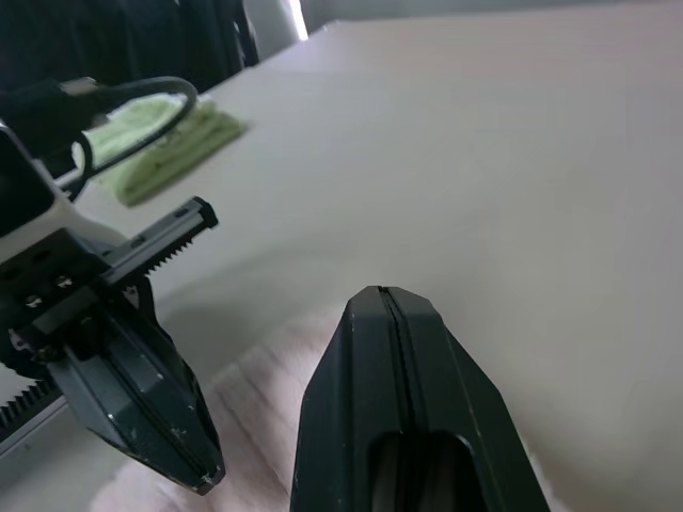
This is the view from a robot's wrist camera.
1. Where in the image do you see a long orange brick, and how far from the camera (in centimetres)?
The camera can't see the long orange brick from here.
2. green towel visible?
Yes.
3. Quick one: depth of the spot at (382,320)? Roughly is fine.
7 cm.
